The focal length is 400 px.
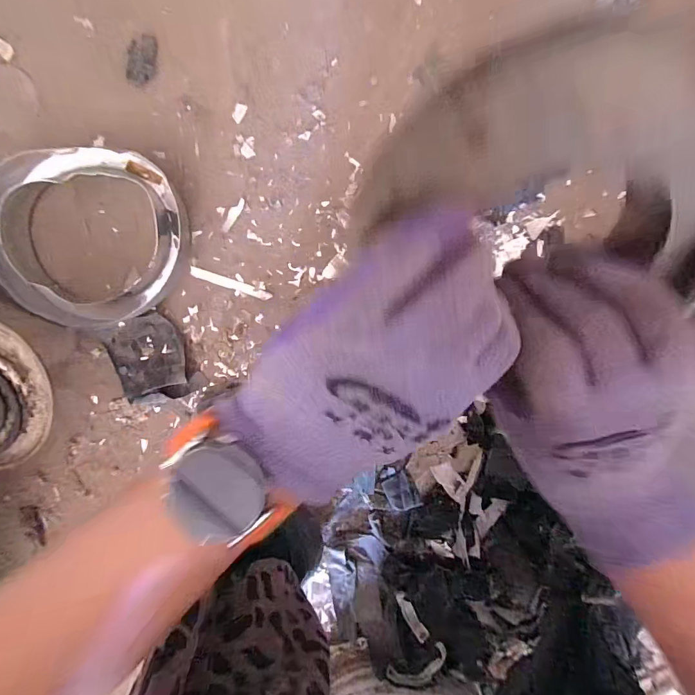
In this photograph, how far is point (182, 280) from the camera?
451 mm

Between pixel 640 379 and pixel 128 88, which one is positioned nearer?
pixel 640 379

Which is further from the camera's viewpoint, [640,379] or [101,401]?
[101,401]

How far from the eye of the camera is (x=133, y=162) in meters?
0.413

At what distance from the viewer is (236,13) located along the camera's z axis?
39.0 cm

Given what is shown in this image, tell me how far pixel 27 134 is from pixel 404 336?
0.521 meters

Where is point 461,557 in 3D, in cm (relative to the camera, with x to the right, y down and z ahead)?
(14.1, 26.2, 52.6)

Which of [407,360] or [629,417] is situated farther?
[629,417]

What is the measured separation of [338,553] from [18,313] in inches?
18.89

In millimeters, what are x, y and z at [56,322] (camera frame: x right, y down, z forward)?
(-344, -31, 443)

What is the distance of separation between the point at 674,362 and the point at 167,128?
0.483 meters

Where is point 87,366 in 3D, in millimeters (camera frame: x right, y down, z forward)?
(-326, 22, 475)

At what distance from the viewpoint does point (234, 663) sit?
0.318 metres

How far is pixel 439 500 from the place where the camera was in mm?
507

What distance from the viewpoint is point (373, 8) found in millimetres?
395

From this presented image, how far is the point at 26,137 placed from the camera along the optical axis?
1.327 ft

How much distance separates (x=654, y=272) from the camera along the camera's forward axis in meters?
0.156

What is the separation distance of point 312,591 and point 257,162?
0.549 meters

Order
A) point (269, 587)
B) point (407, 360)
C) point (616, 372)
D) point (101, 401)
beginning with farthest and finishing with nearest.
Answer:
point (101, 401), point (269, 587), point (616, 372), point (407, 360)

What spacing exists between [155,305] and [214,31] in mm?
306

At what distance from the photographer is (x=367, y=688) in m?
0.520

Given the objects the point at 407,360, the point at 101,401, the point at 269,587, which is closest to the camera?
the point at 407,360

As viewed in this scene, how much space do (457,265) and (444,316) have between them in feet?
0.055
